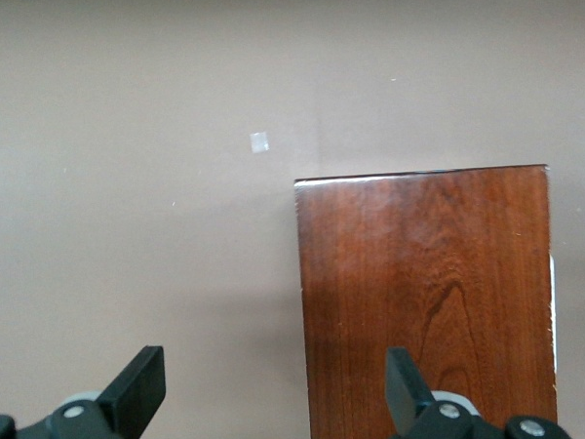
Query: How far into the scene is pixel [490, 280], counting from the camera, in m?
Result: Roughly 0.38 metres
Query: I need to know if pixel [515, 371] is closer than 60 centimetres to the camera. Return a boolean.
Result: True
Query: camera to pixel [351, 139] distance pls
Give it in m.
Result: Roughly 0.58 metres
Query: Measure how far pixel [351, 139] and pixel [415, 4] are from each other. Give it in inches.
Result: Roughly 9 inches
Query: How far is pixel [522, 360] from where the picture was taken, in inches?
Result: Roughly 15 inches
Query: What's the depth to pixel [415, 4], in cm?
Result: Roughly 57 centimetres
